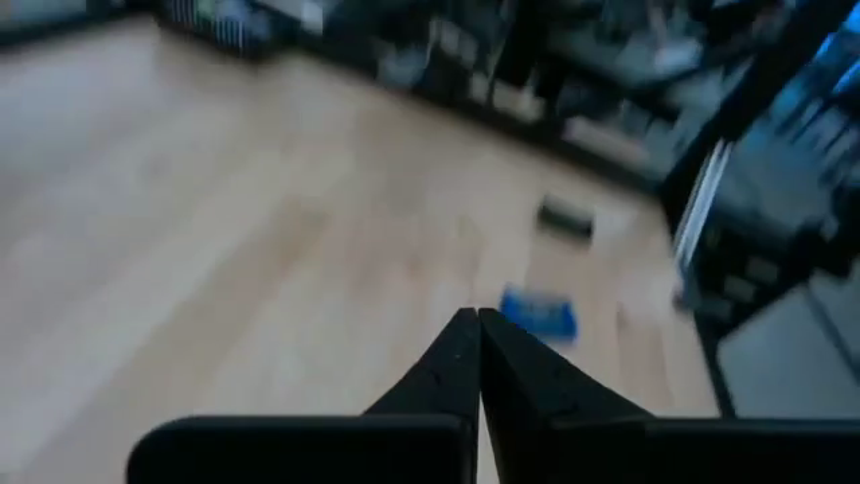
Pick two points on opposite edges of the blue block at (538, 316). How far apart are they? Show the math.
Actual span ≈ 6.9 cm
Edges: (499, 306), (578, 326)
Span in the image = √((578 - 499)² + (326 - 306)²) = 81 px
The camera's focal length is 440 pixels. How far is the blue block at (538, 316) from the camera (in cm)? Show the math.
Depth = focal length · actual span / span in the image = 440 · 6.9 / 81 = 37.5 cm
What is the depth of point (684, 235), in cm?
53.4
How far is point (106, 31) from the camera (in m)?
0.48
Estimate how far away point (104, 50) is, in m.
0.45
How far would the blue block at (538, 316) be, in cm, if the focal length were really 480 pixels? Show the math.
Depth = focal length · actual span / span in the image = 480 · 6.9 / 81 = 40.9 cm
